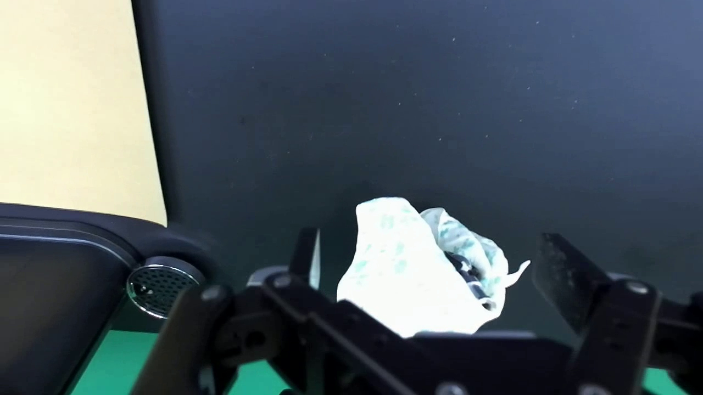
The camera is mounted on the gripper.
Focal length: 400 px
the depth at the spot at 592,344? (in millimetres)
85 mm
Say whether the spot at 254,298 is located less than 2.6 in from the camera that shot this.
no
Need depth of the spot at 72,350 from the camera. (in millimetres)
382 mm
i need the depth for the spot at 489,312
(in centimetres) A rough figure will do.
27 cm
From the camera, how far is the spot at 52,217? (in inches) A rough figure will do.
17 in
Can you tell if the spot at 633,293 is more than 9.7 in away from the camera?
no
